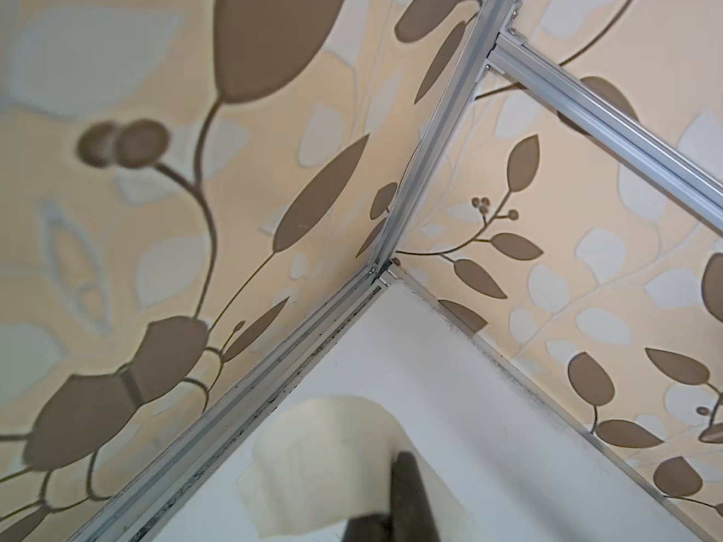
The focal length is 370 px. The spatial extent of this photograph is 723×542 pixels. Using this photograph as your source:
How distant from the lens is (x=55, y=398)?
0.248 metres

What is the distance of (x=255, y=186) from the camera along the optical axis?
0.274m

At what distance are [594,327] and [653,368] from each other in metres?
0.102

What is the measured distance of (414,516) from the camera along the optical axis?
71mm

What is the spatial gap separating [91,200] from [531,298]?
0.614 metres

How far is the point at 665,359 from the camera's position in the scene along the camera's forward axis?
52.1 centimetres

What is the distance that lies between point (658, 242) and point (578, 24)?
27.6cm

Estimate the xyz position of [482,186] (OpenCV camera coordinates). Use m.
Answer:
(0.195, -0.127, 0.570)

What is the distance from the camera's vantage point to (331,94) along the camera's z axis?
0.280m

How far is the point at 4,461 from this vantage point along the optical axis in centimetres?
24.6

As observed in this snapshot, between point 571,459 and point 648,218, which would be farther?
point 571,459

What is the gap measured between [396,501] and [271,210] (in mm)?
268

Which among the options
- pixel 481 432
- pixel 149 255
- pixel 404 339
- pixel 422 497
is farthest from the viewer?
pixel 404 339

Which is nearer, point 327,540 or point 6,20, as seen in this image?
point 6,20

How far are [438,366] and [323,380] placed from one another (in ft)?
0.701

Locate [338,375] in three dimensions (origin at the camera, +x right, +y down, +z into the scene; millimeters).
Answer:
(-34, 157, 598)

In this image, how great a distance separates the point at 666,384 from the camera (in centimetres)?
53.9

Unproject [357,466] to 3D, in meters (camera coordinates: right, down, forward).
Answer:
(-0.001, 0.048, 0.097)

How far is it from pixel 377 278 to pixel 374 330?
0.113m

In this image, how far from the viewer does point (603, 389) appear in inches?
24.29

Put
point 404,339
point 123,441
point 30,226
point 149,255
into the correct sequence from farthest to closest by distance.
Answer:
point 404,339, point 123,441, point 149,255, point 30,226

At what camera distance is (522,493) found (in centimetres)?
56.1

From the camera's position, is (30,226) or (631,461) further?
(631,461)
